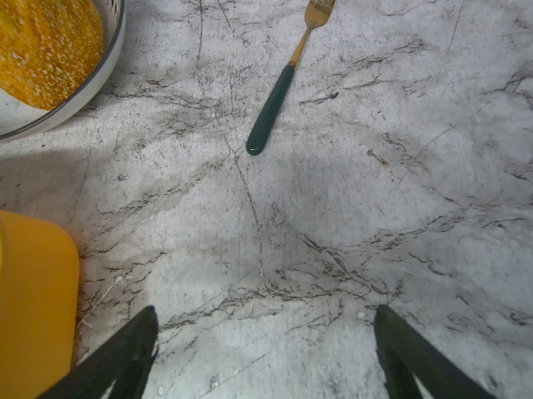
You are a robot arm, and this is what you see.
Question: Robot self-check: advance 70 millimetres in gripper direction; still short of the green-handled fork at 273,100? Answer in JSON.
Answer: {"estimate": true}

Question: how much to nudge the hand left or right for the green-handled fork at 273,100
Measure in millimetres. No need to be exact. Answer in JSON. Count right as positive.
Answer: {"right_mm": 4}

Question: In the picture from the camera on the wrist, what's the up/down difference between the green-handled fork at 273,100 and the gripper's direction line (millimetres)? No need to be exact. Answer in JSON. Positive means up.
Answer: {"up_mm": 69}

